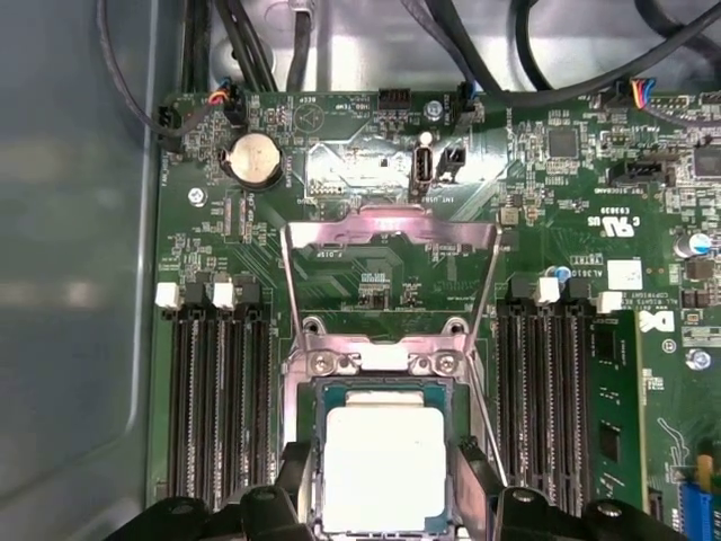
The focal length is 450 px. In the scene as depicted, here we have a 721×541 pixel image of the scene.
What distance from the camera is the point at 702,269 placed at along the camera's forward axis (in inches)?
6.70

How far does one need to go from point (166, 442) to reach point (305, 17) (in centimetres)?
18.9

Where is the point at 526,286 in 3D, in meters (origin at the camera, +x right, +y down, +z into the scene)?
(0.059, 0.004, 0.157)

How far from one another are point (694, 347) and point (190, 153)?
0.212m

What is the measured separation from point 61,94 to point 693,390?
0.780ft

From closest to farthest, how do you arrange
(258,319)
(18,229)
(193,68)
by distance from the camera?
(18,229)
(258,319)
(193,68)

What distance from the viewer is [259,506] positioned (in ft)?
0.327

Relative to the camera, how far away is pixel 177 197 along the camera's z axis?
17.9 centimetres

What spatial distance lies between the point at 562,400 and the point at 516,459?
0.091 ft

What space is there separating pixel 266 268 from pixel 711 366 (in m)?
0.176

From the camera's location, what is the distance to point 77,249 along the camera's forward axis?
134 mm

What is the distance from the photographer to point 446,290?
0.571 ft

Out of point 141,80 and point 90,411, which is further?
point 141,80

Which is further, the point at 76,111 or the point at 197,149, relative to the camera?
the point at 197,149

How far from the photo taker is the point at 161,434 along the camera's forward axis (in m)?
0.169

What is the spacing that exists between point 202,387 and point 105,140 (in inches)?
3.68

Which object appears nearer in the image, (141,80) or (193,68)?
(141,80)

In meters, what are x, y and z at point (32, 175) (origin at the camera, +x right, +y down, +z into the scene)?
(-0.086, -0.026, 0.116)

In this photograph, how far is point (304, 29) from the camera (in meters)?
0.200

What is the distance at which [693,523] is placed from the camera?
0.526 ft

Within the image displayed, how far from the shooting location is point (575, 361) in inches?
6.53

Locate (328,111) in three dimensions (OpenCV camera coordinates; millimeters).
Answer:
(-12, -67, 182)

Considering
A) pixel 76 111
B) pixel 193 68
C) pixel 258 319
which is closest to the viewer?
pixel 76 111
